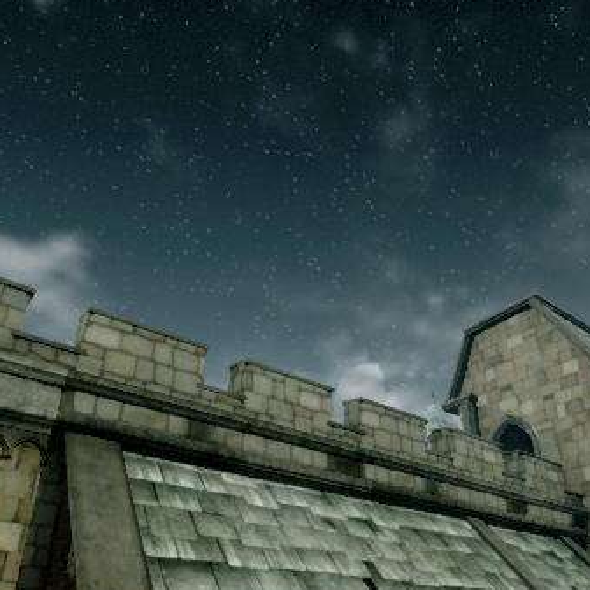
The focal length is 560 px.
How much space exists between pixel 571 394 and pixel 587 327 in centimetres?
503

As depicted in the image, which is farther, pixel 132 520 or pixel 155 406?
pixel 155 406

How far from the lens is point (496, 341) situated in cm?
2133

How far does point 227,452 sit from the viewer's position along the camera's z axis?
31.9 ft

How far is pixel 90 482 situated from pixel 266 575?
2772mm

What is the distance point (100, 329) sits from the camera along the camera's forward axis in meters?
9.52

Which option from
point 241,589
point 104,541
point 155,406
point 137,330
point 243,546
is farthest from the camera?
point 137,330

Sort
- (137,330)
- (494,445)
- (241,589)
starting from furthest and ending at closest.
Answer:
(494,445), (137,330), (241,589)

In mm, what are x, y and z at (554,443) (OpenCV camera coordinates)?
(8568, 5002, 17656)

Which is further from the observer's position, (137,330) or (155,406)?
(137,330)

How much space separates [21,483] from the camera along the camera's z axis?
310 inches

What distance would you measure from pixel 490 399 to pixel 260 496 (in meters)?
13.5

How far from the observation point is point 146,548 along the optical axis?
6.92 metres

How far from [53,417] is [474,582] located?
8223 mm

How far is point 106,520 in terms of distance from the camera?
6920mm

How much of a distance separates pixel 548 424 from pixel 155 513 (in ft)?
48.7

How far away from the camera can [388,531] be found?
34.4 feet

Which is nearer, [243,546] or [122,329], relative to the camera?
[243,546]

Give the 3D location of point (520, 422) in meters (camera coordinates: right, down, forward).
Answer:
(7.95, 4.60, 18.97)

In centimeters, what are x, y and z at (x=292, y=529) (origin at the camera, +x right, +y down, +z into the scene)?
(-5, 399, 894)

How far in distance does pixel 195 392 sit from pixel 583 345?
44.7 feet

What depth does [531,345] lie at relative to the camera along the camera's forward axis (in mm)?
19928

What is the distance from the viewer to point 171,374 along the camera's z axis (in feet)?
32.4
